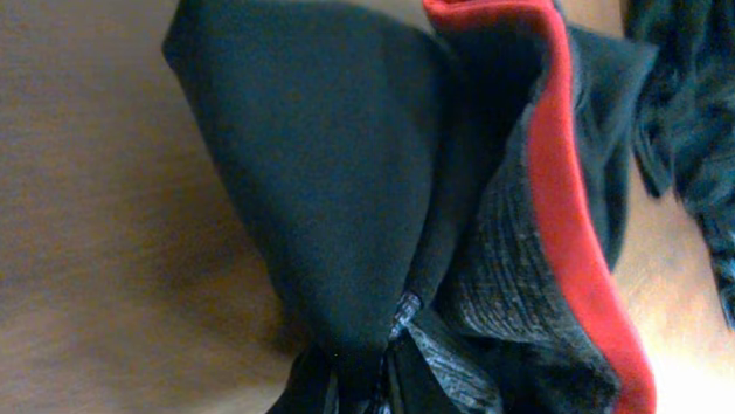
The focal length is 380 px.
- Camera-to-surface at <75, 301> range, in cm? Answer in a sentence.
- Relative to the camera, the surface at <75, 301> sits at a depth of 10.6 centimeters.
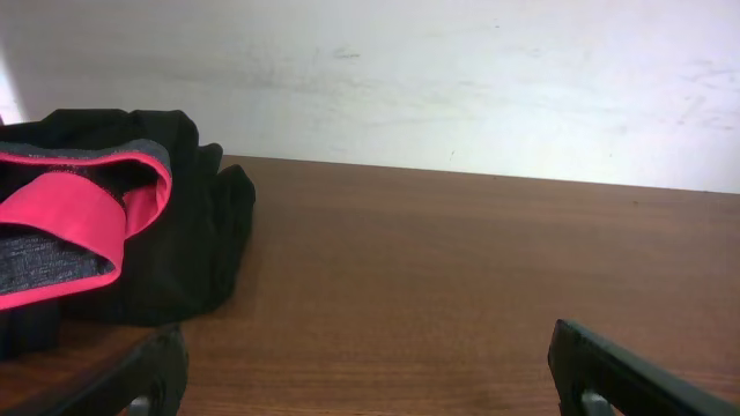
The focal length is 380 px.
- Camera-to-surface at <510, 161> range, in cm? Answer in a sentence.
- Relative to the camera, the surface at <510, 161> sits at a depth of 62.4 centimeters.
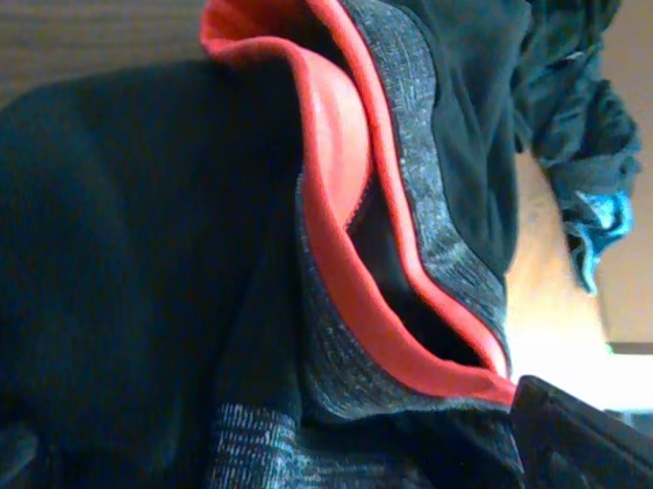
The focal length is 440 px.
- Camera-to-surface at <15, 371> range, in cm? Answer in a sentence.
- Relative to the camera, the surface at <15, 371> sits at a depth of 7.7 centimeters.
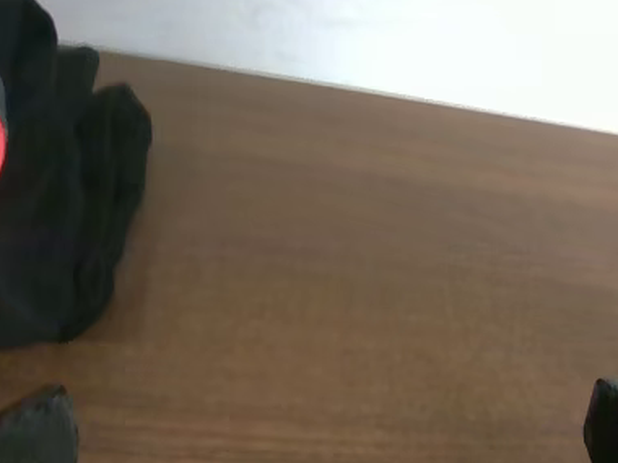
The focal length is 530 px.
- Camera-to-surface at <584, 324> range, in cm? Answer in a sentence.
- Relative to the camera, the surface at <584, 324> sits at a depth of 36.0 centimeters.
